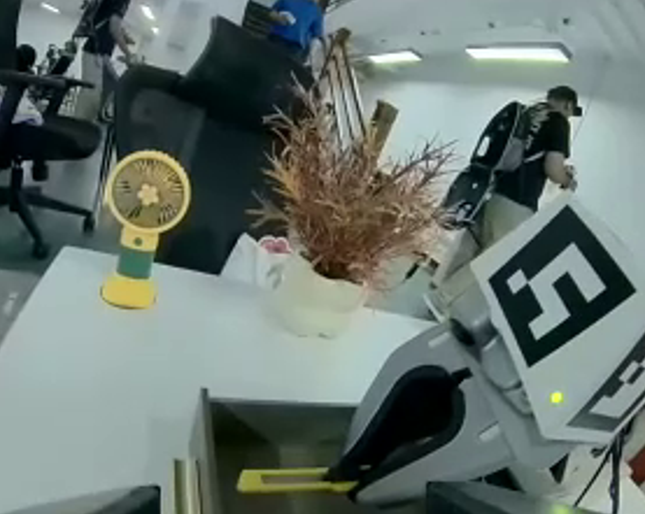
hey which is further back, the point at (50, 122) or the point at (348, 191)
Use a full sentence.
Of the pair the point at (50, 122) and the point at (348, 191), the one farther out is the point at (50, 122).
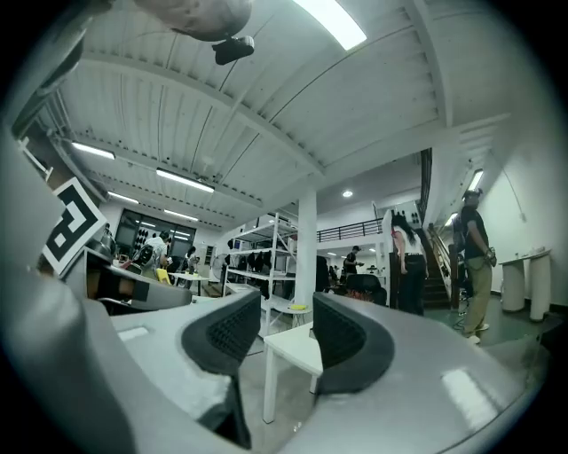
hey which is further back, the point at (238, 244) or the point at (287, 156)
Use a full sentence.
Of the pair the point at (238, 244) and the point at (287, 156), the one farther out is the point at (238, 244).
